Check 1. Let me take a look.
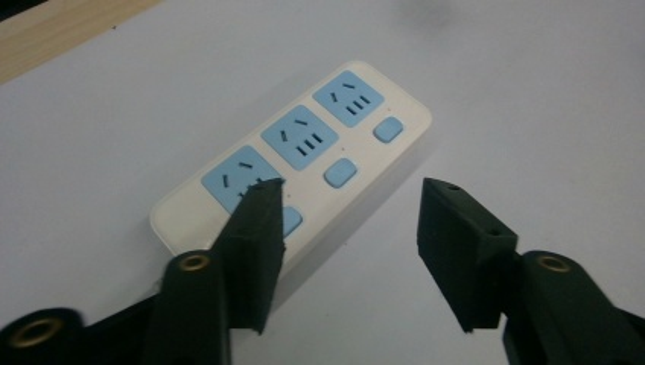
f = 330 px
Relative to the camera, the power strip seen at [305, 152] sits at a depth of 0.188 m.
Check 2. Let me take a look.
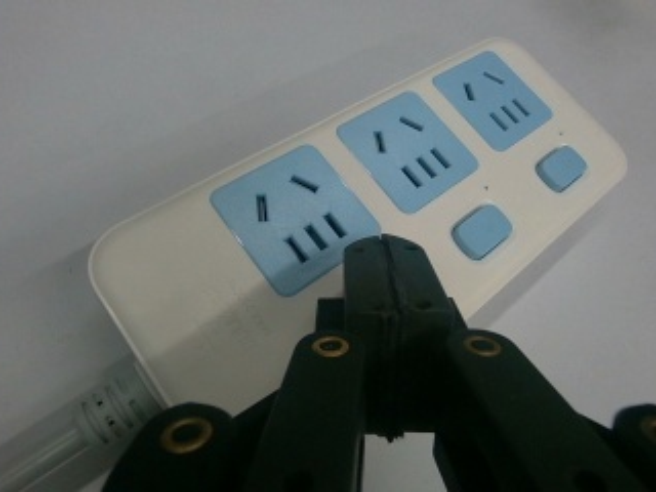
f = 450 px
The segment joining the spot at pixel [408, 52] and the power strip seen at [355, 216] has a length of 0.110 m.
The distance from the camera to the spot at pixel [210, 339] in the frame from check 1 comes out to 0.051 m.
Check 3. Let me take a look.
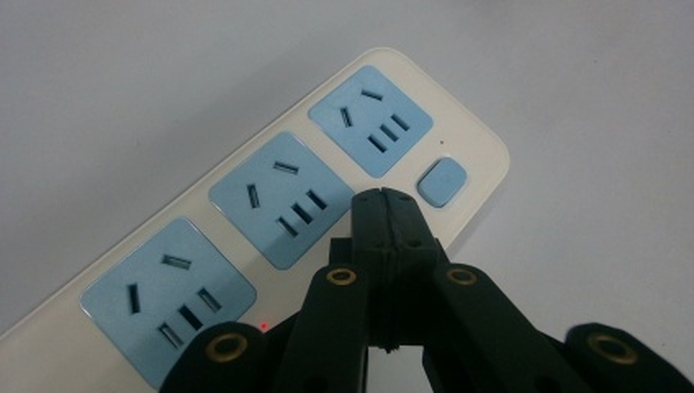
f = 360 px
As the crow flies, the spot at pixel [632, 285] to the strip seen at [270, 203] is 0.157 m.
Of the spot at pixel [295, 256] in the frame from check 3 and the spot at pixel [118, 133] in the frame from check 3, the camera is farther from the spot at pixel [118, 133] in the frame from check 3.
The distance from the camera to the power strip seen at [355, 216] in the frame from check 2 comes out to 0.120 m.
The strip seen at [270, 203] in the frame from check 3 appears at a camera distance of 0.109 m.
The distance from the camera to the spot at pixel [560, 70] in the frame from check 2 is 0.209 m.
